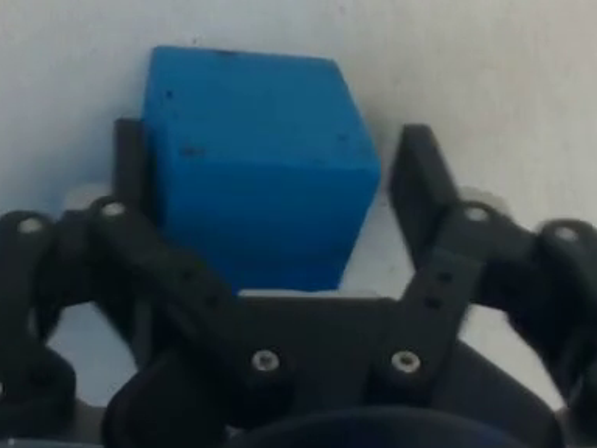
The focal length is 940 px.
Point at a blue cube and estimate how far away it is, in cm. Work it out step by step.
Pixel: (266, 161)
Endpoints: (154, 163), (378, 181)
Apparent size = sqrt((378 - 154)^2 + (181 - 163)^2) = 225 px
True size: about 5.2 cm
Distance from the camera = focal length * true size / apparent size = 940 * 5.2 / 225 = 21.7 cm
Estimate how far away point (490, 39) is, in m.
0.254
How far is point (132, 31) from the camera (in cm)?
24.1
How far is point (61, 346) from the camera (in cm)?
31.8
